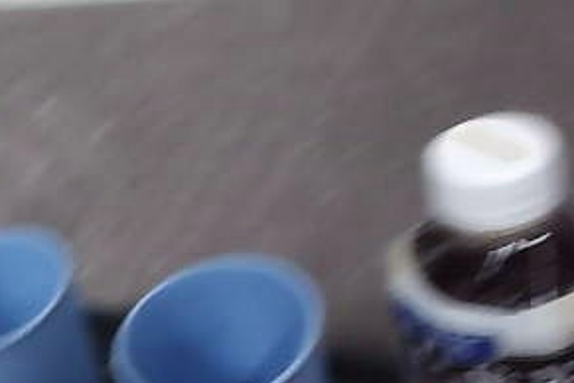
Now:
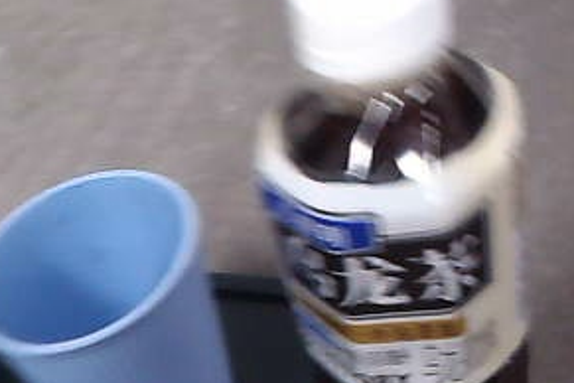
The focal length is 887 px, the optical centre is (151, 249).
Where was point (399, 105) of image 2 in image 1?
[517, 249]
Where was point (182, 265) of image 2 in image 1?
[308, 351]
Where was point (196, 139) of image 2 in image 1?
[293, 223]
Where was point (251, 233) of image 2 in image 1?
[344, 313]
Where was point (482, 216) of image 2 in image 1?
out of view
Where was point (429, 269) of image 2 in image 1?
[538, 377]
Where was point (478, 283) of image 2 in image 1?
out of view
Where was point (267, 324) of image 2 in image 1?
out of view
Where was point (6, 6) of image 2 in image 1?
[114, 85]
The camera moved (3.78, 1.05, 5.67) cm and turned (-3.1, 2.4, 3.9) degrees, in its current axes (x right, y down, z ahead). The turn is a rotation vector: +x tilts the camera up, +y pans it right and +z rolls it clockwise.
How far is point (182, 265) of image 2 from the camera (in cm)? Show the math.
In image 1: (308, 351)
Lens distortion: small
Corrected for the turn = (308, 351) rotated by (3.1, -2.4, -3.9) degrees = (274, 293)
Disparity in x = 274 - 182 = 92 px
Pixels from centre = 274 - 151 = 123 px
Depth = (focal length * move right - pixels from centre * move ahead) / disparity = (887 * 3.78 - 123 * 5.67) / 92 = (3352.86 - 697.41) / 92 = 2655.45 / 92 = 28.9 cm
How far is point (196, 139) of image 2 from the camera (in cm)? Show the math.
In image 1: (293, 223)
Lens distortion: small
Corrected for the turn = (293, 223) rotated by (3.1, -2.4, -3.9) degrees = (252, 167)
Disparity in x = 252 - 196 = 56 px
Pixels from centre = 252 - 151 = 101 px
Depth = (focal length * move right - pixels from centre * move ahead) / disparity = (887 * 3.78 - 101 * 5.67) / 56 = (3352.86 - 572.67) / 56 = 2780.19 / 56 = 49.6 cm
